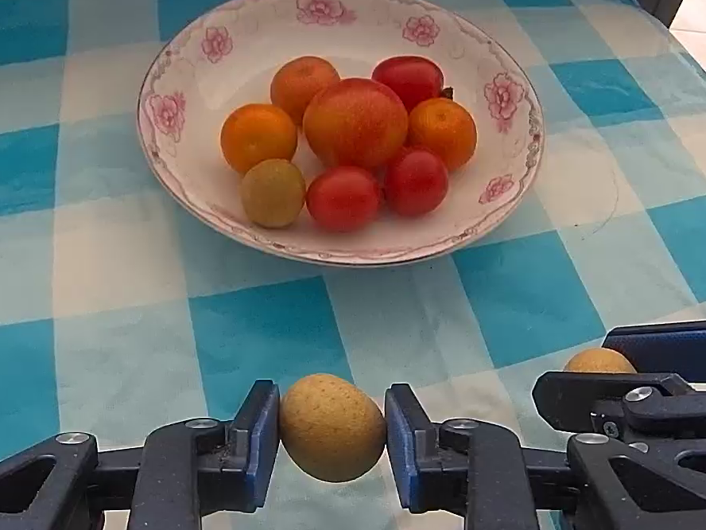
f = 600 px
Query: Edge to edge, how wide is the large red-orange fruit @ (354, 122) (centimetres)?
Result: About 4.3 centimetres
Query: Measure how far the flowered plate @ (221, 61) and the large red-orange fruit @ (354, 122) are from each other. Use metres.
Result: About 0.096 metres
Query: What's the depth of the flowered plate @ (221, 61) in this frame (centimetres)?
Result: About 29.0 centimetres
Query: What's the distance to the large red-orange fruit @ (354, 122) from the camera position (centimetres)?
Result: About 23.8 centimetres
